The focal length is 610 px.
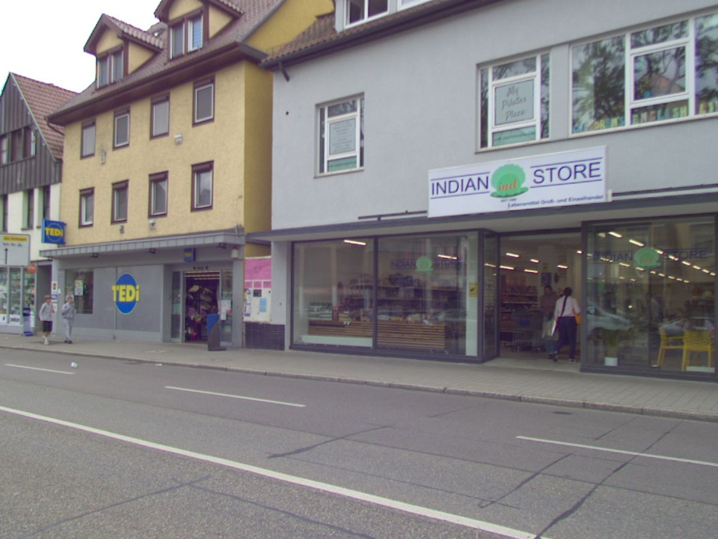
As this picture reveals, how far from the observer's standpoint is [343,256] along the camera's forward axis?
19.3 metres

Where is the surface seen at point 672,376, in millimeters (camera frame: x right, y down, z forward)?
(5686, 1915, 12147)

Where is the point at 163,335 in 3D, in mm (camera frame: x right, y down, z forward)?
(-6571, 2160, 19890)

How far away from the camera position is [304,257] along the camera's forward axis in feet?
57.9

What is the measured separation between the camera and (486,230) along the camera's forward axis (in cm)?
1444

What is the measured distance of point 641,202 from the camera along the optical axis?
1135 centimetres

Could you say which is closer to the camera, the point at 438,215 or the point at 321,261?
the point at 438,215

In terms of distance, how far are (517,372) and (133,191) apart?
14710 mm

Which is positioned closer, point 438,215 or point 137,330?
point 438,215

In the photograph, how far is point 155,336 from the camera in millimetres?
20036

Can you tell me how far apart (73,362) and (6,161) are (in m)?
16.2

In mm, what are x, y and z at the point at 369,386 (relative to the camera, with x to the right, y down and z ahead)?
(176, 2084, 11291)

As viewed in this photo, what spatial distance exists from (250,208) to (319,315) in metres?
3.85

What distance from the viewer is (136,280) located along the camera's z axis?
20.7m

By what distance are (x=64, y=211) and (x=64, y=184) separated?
1.12m

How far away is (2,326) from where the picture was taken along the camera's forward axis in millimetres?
26111

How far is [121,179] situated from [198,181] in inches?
164

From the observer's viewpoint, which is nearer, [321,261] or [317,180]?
[317,180]

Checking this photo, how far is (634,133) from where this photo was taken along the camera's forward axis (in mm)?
12564

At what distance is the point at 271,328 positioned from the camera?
17184 mm

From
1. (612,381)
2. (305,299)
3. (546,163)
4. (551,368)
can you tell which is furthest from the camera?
(305,299)

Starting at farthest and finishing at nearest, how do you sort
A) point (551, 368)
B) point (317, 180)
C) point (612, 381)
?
point (317, 180) → point (551, 368) → point (612, 381)

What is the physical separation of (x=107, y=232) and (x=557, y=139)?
629 inches
